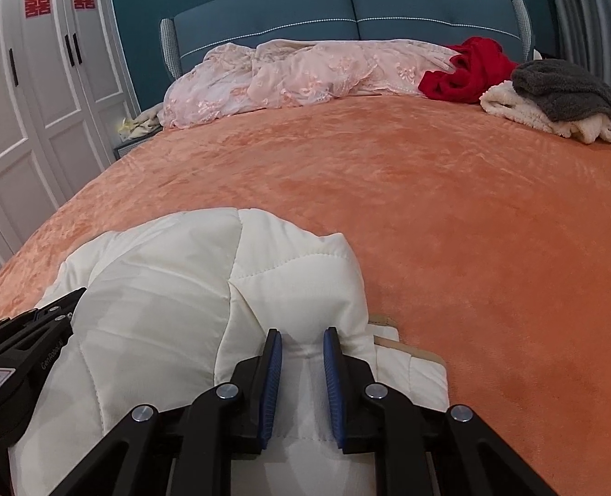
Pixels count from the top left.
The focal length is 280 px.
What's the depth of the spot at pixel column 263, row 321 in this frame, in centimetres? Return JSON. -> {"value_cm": 11.8}
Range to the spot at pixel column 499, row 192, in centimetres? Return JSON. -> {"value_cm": 24.0}
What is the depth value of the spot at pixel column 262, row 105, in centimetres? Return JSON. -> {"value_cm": 81.4}
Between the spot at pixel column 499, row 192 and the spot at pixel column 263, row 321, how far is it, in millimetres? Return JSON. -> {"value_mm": 267}
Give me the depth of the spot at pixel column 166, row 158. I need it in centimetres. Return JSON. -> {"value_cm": 56.7}
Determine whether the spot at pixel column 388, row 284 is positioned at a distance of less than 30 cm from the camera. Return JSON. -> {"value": true}
